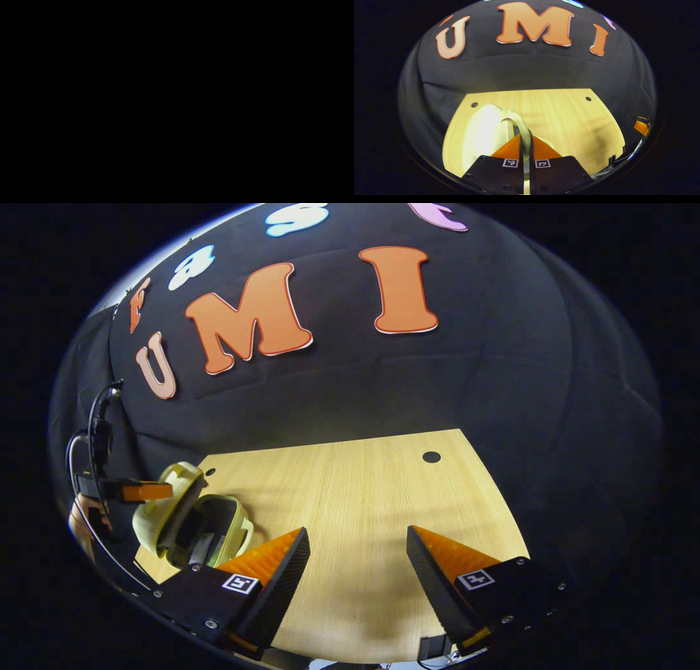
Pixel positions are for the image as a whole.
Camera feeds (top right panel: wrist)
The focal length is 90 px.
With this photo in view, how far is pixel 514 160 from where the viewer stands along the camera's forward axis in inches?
2.62

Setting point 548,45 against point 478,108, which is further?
point 478,108

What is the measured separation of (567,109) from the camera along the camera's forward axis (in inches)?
20.62

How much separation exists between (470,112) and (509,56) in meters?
0.48

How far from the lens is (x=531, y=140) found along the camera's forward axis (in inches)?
4.86

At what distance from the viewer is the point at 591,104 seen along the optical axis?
0.54 m

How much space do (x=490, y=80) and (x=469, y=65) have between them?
0.633 feet

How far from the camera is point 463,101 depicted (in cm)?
59.9

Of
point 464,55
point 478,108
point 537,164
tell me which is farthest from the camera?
point 478,108

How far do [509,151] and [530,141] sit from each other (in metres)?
0.04

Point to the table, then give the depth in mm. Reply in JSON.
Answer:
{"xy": [564, 119], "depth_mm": 466}

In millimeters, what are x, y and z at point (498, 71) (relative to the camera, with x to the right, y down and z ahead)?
(-174, -194, 491)

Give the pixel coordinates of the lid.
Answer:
[483,133]

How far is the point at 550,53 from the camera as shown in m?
0.41

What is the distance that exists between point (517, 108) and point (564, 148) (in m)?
0.38

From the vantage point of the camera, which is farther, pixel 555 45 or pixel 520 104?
pixel 520 104

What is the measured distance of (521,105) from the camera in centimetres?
57.2

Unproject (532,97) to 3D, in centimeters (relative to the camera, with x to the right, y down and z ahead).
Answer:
(4.0, -1.6, 62.9)

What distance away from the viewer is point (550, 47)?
376mm
